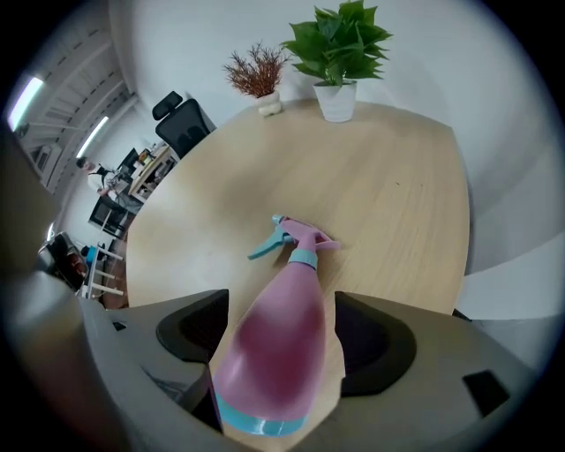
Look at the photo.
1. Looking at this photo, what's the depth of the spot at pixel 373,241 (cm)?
Approx. 21.0 cm.
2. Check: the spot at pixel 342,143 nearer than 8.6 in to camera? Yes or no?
No.
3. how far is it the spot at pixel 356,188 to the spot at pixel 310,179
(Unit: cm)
Approx. 11.1 cm.
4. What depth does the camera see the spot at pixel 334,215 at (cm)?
Approx. 25.6 cm.
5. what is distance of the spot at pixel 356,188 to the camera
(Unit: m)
Approx. 0.267 m.
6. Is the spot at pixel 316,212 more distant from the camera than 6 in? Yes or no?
Yes.
